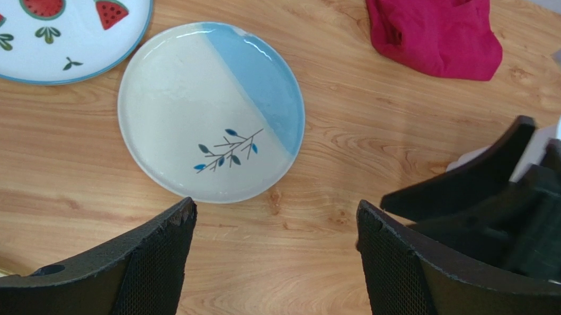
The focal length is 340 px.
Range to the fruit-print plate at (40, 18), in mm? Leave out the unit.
343
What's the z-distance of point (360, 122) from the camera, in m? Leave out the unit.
0.465
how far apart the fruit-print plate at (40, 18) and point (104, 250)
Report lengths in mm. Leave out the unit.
361
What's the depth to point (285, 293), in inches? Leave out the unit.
15.5
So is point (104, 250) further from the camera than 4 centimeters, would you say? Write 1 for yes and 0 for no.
1
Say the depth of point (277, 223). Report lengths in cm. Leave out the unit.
40.3
